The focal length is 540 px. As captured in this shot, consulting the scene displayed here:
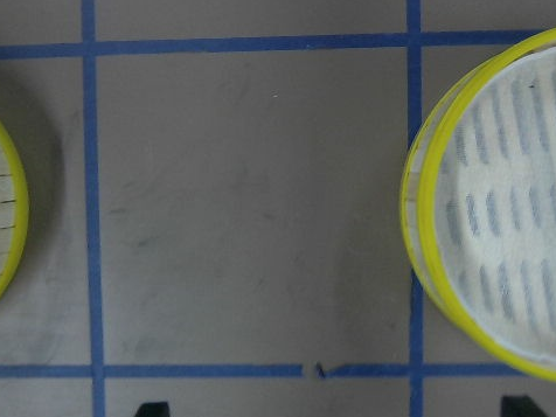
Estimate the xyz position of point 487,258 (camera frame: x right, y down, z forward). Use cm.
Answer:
(14.3, 3.4, 36.4)

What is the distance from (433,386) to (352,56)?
249 millimetres

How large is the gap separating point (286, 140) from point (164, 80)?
0.328 ft

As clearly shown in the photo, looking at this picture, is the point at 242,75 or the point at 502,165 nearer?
the point at 502,165

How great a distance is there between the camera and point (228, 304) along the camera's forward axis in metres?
0.40

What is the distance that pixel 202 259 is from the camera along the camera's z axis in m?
0.40

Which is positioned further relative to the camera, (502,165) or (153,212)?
(153,212)

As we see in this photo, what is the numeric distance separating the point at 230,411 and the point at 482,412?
0.615ft

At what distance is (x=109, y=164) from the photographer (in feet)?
1.32

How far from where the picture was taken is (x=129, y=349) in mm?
410

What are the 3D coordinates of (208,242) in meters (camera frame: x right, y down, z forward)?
(-0.051, 0.025, 0.402)

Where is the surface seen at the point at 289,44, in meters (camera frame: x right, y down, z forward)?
(0.008, -0.118, 0.389)

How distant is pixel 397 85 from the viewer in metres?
0.39

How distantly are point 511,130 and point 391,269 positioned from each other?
0.13 meters

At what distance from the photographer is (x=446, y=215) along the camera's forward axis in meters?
0.36

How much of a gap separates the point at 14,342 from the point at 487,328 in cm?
34.6

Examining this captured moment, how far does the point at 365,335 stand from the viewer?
0.40 metres

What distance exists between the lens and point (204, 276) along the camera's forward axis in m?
0.40

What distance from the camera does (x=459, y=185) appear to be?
36.1 cm

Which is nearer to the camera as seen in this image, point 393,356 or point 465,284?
point 465,284

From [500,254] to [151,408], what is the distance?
0.29 meters
